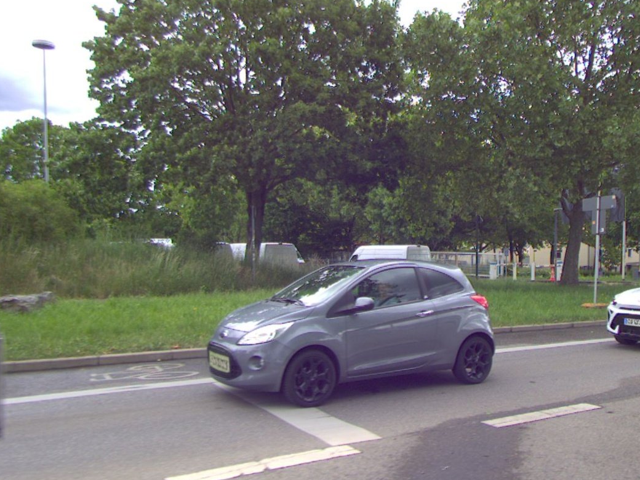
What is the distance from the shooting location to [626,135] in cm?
1948

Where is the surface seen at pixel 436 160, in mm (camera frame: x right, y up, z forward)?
(4475, 2908, 22951)

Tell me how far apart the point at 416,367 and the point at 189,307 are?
5.15m

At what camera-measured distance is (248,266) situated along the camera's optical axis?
2197 cm

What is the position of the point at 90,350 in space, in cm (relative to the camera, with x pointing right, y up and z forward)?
(-312, -146, 852)

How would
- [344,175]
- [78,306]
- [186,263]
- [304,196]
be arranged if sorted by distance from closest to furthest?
[78,306], [186,263], [344,175], [304,196]

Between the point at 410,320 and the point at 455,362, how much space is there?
36.8 inches

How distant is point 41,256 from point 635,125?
17.3 meters

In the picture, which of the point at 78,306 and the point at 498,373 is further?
the point at 78,306

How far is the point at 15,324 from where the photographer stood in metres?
9.52

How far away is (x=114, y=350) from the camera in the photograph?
8.66 meters

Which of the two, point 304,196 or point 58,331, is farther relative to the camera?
point 304,196

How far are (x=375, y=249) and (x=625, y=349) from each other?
24077 millimetres

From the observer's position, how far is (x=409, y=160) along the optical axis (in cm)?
2362

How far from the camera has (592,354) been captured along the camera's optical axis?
900cm

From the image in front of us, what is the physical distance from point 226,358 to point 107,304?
5.80m

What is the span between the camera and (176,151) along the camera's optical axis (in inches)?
749

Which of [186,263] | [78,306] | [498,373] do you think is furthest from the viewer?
[186,263]

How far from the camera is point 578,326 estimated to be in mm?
12253

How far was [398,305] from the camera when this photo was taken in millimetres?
6814

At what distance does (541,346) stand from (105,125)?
55.3 ft

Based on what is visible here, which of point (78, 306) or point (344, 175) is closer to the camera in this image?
point (78, 306)

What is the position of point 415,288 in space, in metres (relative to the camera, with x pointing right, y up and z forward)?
(1.14, -0.55, 7.06)
